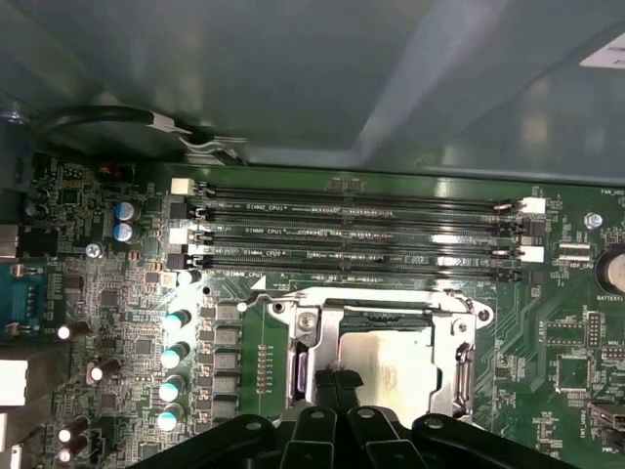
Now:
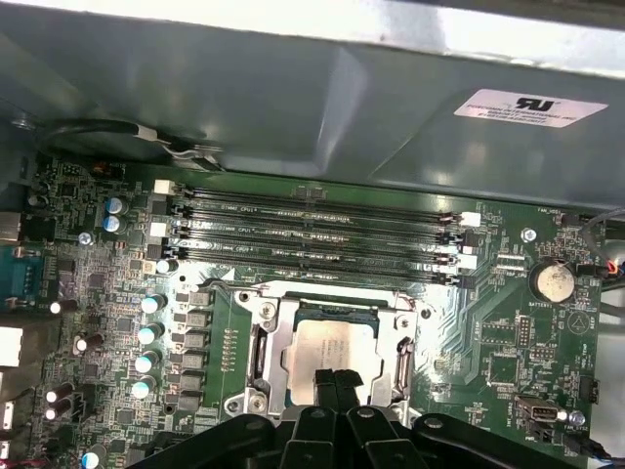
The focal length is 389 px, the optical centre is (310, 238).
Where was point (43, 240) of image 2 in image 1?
[45, 255]
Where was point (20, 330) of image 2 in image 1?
[25, 363]
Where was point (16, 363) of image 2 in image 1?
[21, 402]
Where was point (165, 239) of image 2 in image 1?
[185, 247]
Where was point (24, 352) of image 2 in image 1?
[31, 386]
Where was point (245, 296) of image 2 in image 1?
[279, 307]
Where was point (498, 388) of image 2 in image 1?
[568, 394]
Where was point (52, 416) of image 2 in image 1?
[66, 458]
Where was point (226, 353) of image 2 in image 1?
[261, 372]
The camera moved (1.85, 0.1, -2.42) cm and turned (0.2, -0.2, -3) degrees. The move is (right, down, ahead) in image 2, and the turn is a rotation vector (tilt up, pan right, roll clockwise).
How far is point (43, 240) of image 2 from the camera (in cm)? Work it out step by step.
Same point in image 1: (45, 255)
Lens distortion: small
Corrected for the turn = (45, 255) rotated by (-0.2, 0.2, 3) degrees = (46, 242)
Disparity in x = 46 - 43 = 3 px, too small to triangulate
Estimated depth ≈ 18.8 cm
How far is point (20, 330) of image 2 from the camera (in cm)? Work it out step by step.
Same point in image 1: (25, 363)
Lens distortion: small
Corrected for the turn = (25, 363) rotated by (-0.2, 0.2, 3) degrees = (21, 349)
Disparity in y = 349 - 330 = 19 px
Pixels from centre = 349 - 238 = 111 px
Depth = (focal length × move down - pixels from centre × move ahead) / disparity = (389 × 0.1 - 111 × (-2.42)) / 19 = (38.9 - (-268.62)) / 19 = 307.52 / 19 = 16.2 cm
